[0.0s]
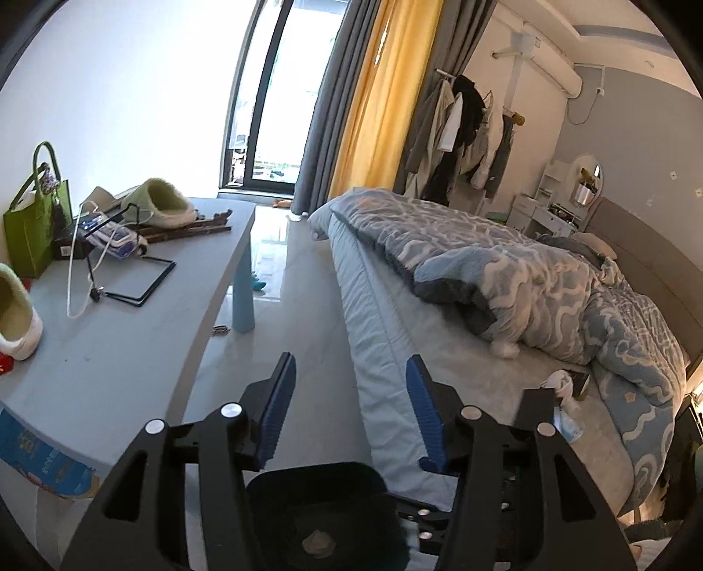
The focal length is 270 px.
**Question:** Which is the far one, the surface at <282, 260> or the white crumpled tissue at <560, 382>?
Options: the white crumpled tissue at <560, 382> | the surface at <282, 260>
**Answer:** the surface at <282, 260>

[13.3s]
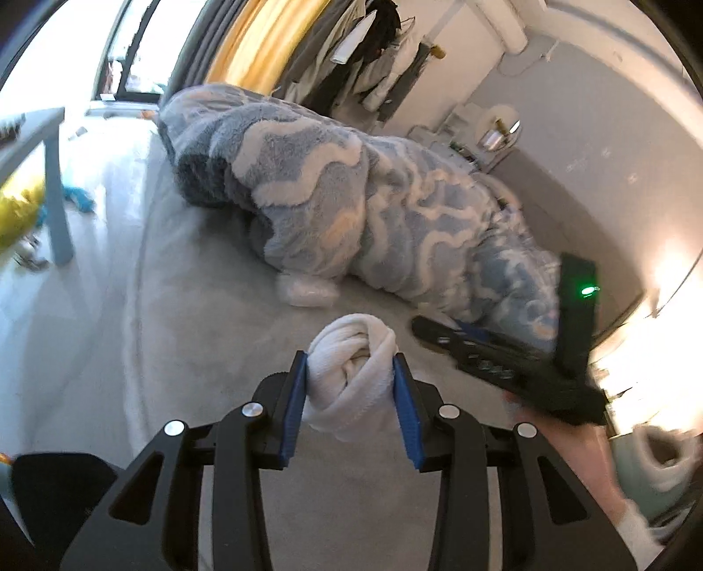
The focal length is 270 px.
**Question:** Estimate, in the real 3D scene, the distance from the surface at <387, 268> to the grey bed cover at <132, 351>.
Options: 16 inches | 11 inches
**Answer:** 11 inches

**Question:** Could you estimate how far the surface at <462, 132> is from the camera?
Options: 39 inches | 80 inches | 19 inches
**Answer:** 80 inches

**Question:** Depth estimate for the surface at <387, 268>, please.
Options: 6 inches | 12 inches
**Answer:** 12 inches

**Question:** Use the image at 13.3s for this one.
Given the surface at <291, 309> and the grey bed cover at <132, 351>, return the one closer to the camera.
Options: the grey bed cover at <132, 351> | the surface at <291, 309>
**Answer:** the grey bed cover at <132, 351>

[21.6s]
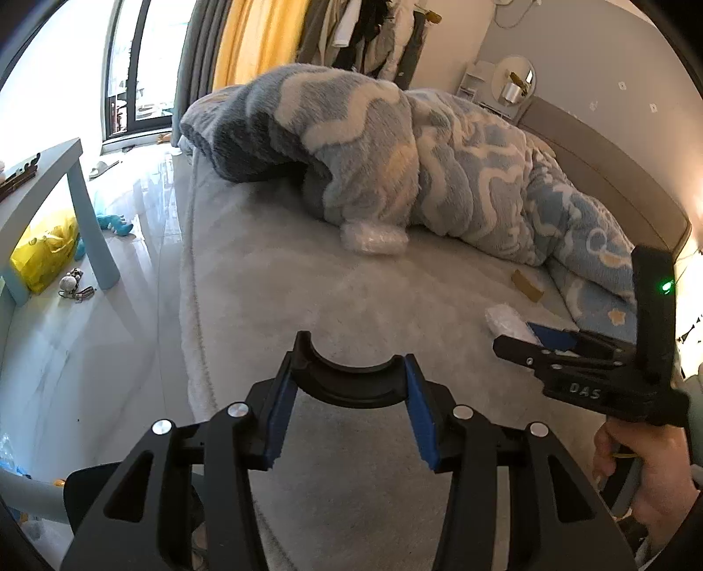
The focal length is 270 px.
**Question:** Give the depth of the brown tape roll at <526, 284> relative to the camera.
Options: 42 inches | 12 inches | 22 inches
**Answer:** 12 inches

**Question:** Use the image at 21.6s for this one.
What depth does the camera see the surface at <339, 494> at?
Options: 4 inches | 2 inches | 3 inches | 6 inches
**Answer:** 4 inches

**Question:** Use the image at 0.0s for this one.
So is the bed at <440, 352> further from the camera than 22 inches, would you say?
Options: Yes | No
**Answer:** No

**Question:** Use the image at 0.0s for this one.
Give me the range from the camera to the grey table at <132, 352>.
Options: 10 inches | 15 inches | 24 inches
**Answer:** 10 inches

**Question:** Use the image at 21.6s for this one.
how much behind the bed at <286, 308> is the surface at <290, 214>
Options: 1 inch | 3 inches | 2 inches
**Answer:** 3 inches

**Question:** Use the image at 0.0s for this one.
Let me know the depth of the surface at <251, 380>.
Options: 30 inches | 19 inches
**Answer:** 30 inches

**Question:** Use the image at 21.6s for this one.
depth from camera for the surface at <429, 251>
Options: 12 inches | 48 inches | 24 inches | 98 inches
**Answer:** 12 inches

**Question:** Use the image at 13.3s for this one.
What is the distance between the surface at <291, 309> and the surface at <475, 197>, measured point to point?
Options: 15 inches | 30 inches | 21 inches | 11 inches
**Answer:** 15 inches

